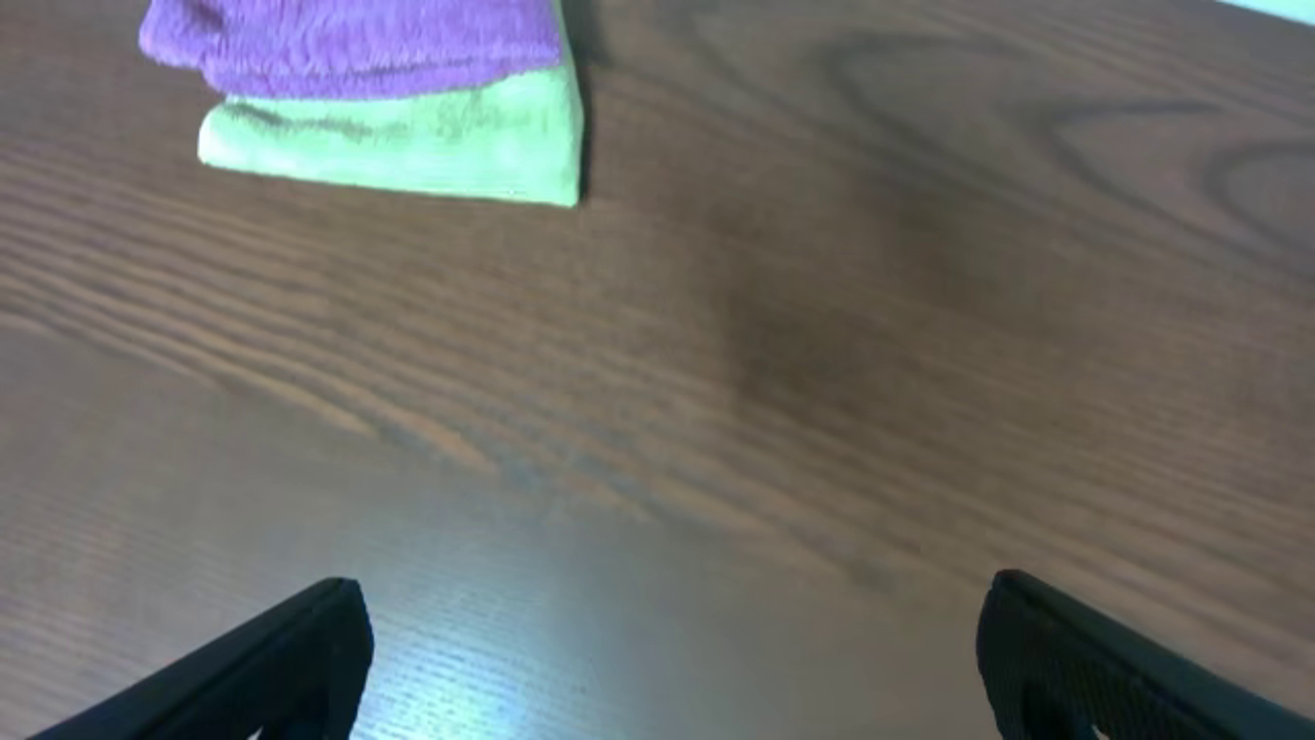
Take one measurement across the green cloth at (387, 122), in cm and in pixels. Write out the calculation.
Real span ≈ 16.1 cm
Edge pixels: (209, 111), (583, 135)
Apparent span = √((583 − 209)² + (135 − 111)²) = 375 px
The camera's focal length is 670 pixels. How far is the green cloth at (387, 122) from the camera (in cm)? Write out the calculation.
Distance from the camera = focal length × real span / apparent span = 670 × 16.1 / 375 = 28.8 cm
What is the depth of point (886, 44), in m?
0.355
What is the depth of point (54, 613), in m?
0.287
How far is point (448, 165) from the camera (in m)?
0.305
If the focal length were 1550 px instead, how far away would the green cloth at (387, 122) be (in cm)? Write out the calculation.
Distance from the camera = focal length × real span / apparent span = 1550 × 16.1 / 375 = 66.5 cm
